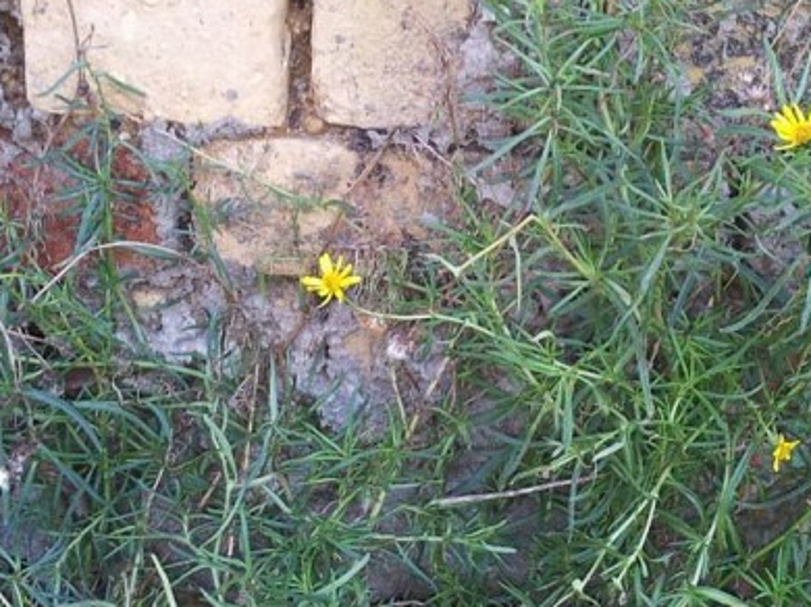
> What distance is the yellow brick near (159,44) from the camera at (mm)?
891 mm
